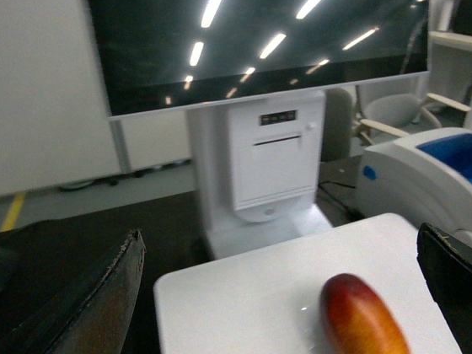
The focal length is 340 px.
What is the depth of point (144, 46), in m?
0.314
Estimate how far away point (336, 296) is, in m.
0.324
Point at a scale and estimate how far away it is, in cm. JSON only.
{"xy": [276, 158], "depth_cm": 44.7}
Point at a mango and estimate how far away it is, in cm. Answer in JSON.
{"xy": [362, 316], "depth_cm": 30.2}
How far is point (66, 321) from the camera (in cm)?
6.6
